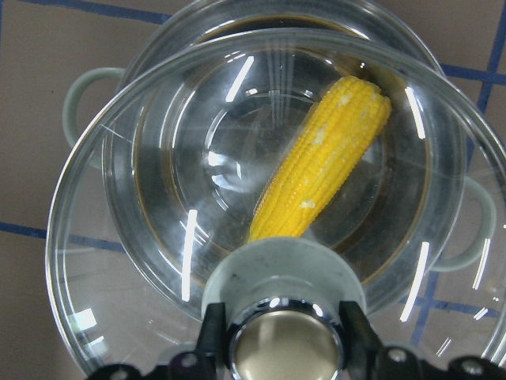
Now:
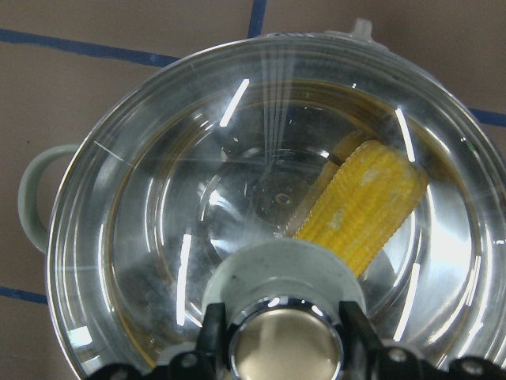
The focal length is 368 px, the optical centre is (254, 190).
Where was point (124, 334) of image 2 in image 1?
[145, 225]
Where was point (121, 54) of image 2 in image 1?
[136, 15]
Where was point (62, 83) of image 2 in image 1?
[84, 40]
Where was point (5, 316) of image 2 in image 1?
[23, 253]
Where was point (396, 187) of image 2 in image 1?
[366, 107]
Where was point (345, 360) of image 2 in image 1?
on the gripper
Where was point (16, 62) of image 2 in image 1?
[43, 21]
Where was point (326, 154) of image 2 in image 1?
[311, 92]
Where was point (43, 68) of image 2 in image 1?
[68, 26]
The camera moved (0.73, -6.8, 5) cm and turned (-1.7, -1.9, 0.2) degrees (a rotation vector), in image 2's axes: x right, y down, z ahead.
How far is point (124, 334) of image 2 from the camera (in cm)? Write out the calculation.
Match in image 1: (145, 225)
Lens distortion: small
With the camera's turn undone = (145, 225) rotated by (1.7, 1.9, -0.2) degrees = (158, 214)
Parallax in y = 214 - 334 = -120 px
Pixels from centre = 214 - 190 = 24 px
Depth = (focal length * move down - pixels from centre * move ahead) / parallax = (368 * (-6.8) - 24 * 5) / (-120) = (-2502.4 - 120) / (-120) = -2622.4 / (-120) = 21.9 cm
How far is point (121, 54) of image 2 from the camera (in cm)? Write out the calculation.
Match in image 1: (136, 15)
Lens distortion: small
With the camera's turn undone = (136, 15) rotated by (1.7, 1.9, -0.2) degrees = (147, 4)
Parallax in y = 4 - 54 = -50 px
Pixels from centre = 4 - 190 = -186 px
Depth = (focal length * move down - pixels from centre * move ahead) / parallax = (368 * (-6.8) - (-186) * 5) / (-50) = (-2502.4 - (-930)) / (-50) = -1572.4 / (-50) = 31.4 cm
